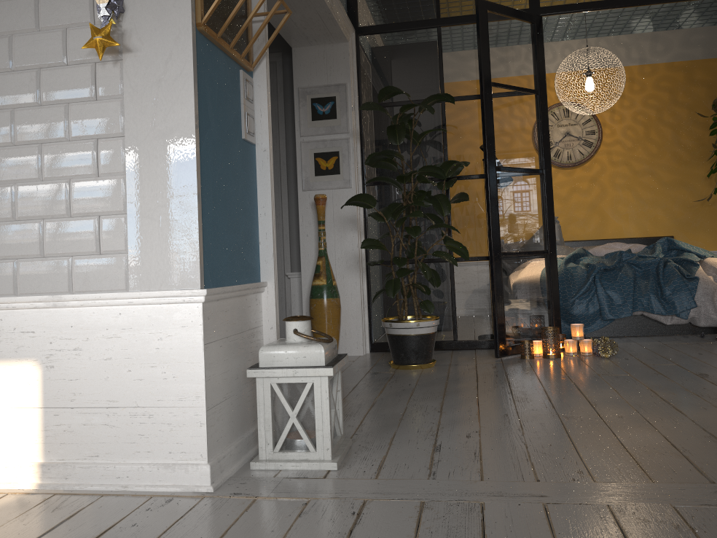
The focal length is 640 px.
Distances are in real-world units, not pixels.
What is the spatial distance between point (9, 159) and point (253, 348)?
1029 millimetres

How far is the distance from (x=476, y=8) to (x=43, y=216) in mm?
3100

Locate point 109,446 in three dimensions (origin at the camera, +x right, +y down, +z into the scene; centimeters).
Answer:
(-76, 54, 201)

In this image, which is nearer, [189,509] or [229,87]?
[189,509]

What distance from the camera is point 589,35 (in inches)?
268

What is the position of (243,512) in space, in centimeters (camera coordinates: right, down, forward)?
(-31, 65, 177)

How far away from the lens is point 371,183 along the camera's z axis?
466cm

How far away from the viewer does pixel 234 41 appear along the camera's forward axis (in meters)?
2.20

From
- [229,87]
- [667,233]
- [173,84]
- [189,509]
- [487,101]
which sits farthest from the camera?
[667,233]

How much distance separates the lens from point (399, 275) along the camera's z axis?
3.88 meters

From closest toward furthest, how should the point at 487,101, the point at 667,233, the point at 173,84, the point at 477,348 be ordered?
the point at 173,84 < the point at 487,101 < the point at 477,348 < the point at 667,233

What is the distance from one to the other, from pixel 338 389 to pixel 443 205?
2.12 m

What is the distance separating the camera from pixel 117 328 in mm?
2002

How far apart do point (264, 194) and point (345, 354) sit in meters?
0.69

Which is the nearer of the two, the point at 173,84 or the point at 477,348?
the point at 173,84

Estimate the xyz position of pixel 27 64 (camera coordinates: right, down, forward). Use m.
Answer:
(-1.05, -0.65, 2.01)

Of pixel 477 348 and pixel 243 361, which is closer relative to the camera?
pixel 243 361

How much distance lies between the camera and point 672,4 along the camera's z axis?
601 centimetres

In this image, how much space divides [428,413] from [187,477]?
115 cm

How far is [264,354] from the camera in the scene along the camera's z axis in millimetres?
2144

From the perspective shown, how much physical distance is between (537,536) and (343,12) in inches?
142

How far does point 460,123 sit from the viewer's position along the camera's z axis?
4554mm

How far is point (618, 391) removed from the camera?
304cm
